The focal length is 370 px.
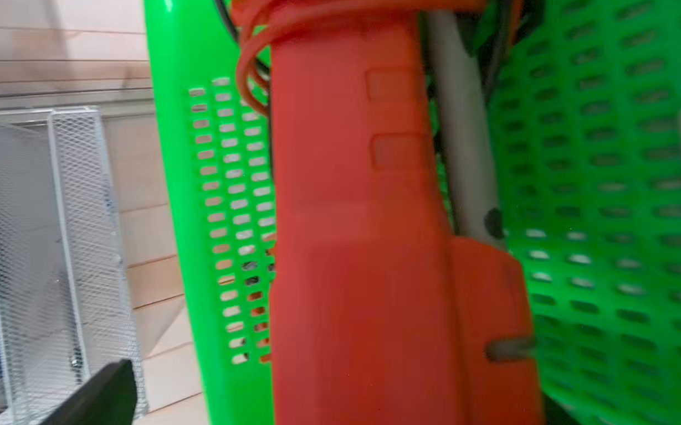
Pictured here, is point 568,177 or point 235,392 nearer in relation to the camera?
point 568,177

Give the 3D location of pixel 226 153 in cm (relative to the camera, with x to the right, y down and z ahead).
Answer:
(-5.7, -2.8, 17.7)

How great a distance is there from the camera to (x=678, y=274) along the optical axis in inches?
4.03

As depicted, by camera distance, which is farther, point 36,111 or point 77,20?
point 36,111

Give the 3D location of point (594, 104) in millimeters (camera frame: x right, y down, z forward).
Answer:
(70, -29, 107)

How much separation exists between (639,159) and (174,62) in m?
0.17

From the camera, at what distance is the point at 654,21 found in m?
0.09

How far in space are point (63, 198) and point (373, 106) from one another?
1.465 ft

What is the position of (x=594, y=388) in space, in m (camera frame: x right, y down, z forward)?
(0.077, 0.050, 0.127)

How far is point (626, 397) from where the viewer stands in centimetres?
12.0

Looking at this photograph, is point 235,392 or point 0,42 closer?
point 235,392

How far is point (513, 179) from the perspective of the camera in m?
0.13

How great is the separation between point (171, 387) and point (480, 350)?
21.56 inches

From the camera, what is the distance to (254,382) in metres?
0.19

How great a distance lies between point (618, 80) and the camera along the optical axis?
10.1 centimetres

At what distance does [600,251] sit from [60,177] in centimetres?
47.6

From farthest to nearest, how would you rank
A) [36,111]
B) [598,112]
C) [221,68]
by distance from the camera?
[36,111] > [221,68] > [598,112]

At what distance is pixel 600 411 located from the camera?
0.418 feet

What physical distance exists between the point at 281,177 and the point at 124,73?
0.45 meters

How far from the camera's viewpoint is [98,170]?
1.326 feet

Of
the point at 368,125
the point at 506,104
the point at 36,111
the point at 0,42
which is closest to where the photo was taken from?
the point at 368,125

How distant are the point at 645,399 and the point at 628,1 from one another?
3.95 inches

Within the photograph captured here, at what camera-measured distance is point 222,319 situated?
0.18 meters
